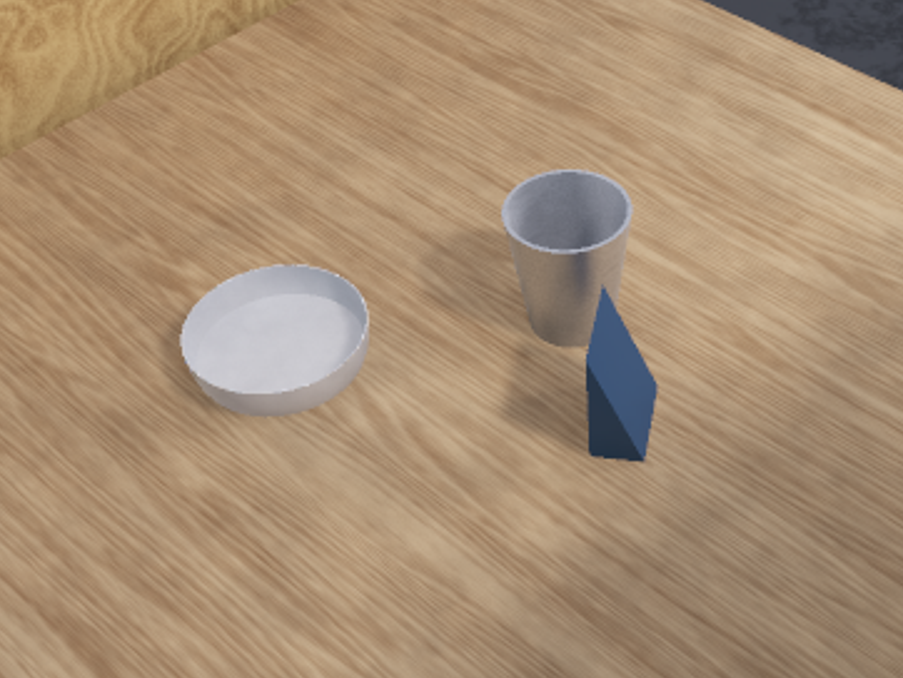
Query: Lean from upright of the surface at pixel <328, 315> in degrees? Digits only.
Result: 89
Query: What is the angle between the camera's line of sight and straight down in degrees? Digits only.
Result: 46
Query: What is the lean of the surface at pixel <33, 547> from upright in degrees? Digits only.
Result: 90
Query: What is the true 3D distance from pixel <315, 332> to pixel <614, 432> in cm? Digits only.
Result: 24
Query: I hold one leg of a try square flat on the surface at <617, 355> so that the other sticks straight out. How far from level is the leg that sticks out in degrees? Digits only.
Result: 22
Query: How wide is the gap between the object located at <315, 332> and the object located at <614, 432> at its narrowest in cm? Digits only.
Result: 16
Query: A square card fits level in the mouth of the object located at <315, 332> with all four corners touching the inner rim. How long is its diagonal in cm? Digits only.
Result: 12
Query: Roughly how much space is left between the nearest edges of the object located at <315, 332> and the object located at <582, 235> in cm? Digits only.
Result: 11
